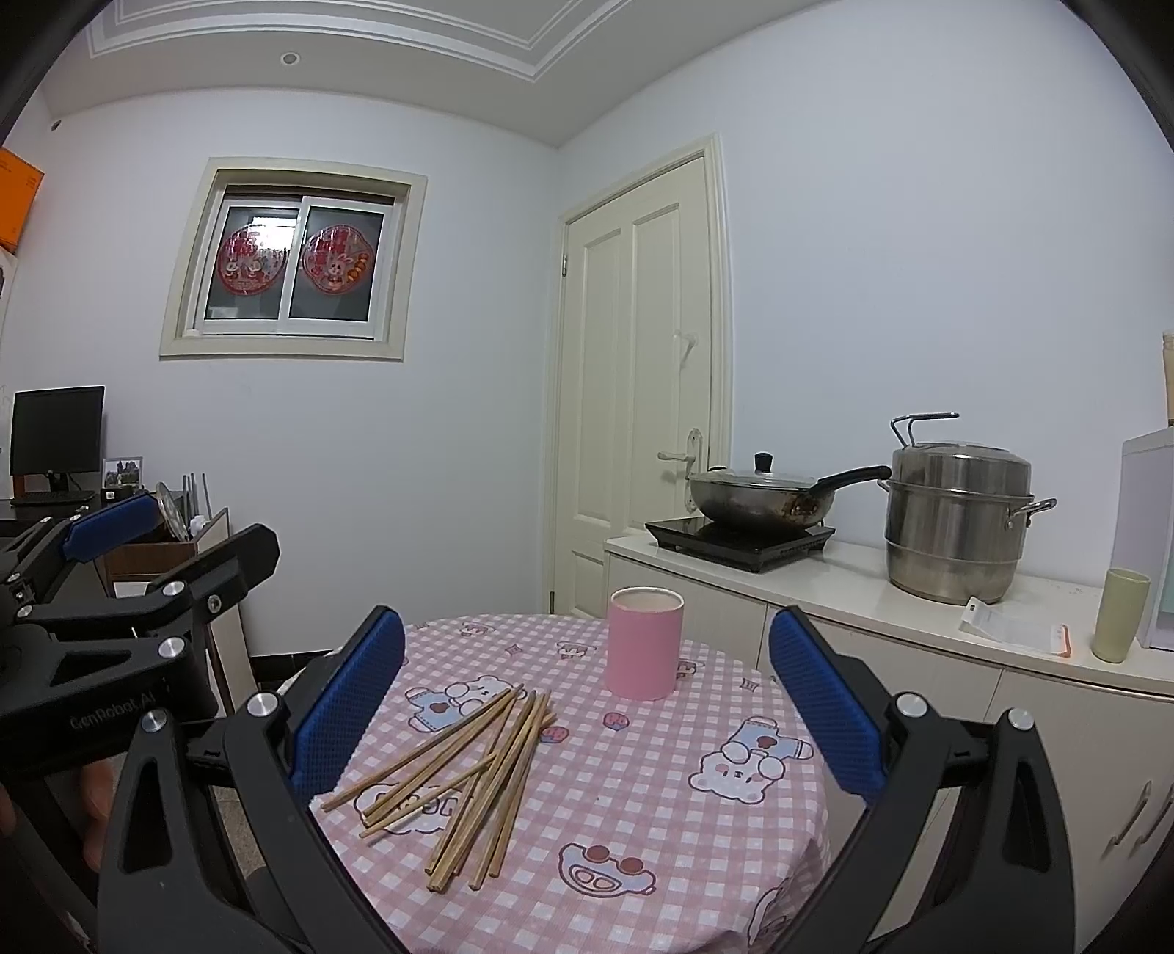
(1) Is the pink checked cloth located at (670, 823) found to the left or right of the steel steamer pot located at (963, 505) in this wrist-cam image?
Solution: left
(2) Is the width of the pink cup located at (646, 617) under 10 cm? (yes/no)
Solution: yes
(3) quick depth q: does the pink cup located at (646, 617) need to go farther from the cam or closer to the cam to get to the pink checked cloth located at (670, 823)?
Solution: closer
(4) Horizontal direction for moving the pink cup located at (646, 617) to the steel steamer pot located at (963, 505)? (left/right)
Solution: right
(5) does moving the pink checked cloth located at (670, 823) to the steel steamer pot located at (963, 505) mean bringing it closer to the camera or farther from the camera?
Solution: farther
(6) To land on the pink checked cloth located at (670, 823), should the pink cup located at (646, 617) move up or down on screen?
Solution: down
